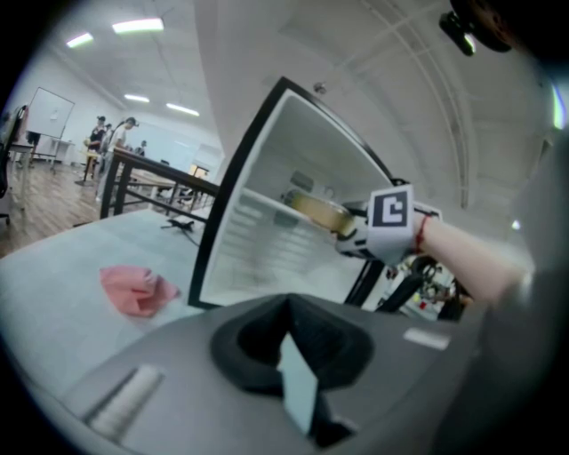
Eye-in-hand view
ok so the point at (x=365, y=267) and the point at (x=320, y=131), which one is further away from the camera in this shot
the point at (x=365, y=267)
Estimate depth: the point at (x=198, y=278).
19.4 centimetres
How far off is the point at (x=198, y=114) from whoever took this picture?
274.1 centimetres
Can you tell how far the point at (x=215, y=180) is from the camera?
378.3 centimetres
Let me know the depth of the point at (x=284, y=136).
30.2 centimetres
Could you estimate how far the point at (x=333, y=107) is from the camera?
187.5 centimetres
